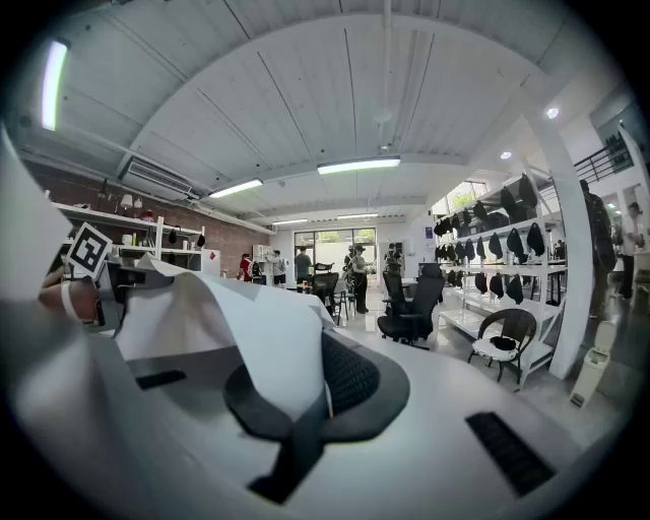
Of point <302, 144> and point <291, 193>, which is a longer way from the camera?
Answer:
point <291, 193>
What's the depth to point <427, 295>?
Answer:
around 1.50 m
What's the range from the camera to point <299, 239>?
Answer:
around 5.19 m
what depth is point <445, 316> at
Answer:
around 2.23 m
